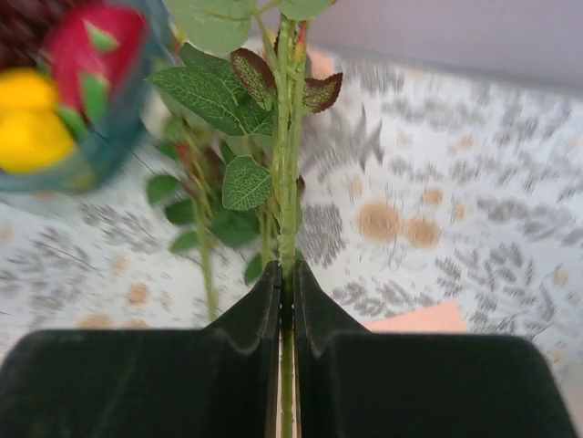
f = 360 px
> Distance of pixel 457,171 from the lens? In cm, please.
34.7
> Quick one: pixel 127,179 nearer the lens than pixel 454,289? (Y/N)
N
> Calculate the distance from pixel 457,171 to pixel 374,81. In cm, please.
13.2
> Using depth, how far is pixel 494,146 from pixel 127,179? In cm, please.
37.9
